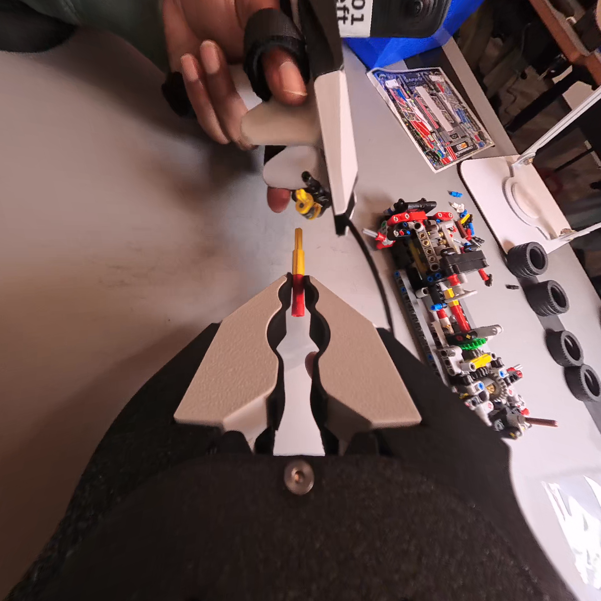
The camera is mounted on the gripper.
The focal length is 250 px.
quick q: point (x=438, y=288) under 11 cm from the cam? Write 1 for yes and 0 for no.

0

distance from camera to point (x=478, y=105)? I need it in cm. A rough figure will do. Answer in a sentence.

The camera is separated from point (x=478, y=105) by 44 cm.

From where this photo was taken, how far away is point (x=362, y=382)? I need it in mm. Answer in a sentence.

Point (x=362, y=382) sits 73 mm from the camera.

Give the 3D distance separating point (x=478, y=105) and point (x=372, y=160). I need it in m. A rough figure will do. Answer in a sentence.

Point (x=372, y=160) lies at a distance from point (x=478, y=105) of about 0.33 m.

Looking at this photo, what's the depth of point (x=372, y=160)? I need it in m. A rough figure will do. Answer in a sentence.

The z-distance from the camera to point (x=372, y=160) is 0.29 m.

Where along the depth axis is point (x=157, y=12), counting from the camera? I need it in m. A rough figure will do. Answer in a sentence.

Point (x=157, y=12) lies at roughly 0.15 m from the camera.

